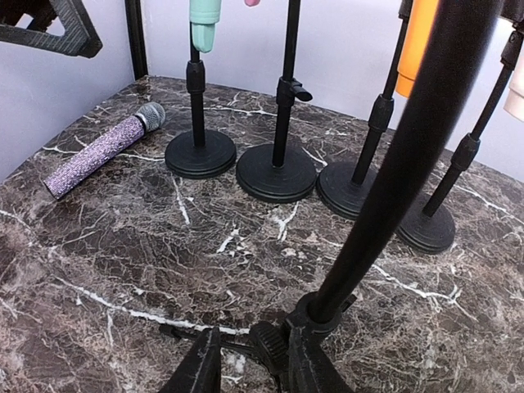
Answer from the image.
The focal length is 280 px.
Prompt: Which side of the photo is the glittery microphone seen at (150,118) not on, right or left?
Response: right

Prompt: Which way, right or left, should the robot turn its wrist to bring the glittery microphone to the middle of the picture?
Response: left

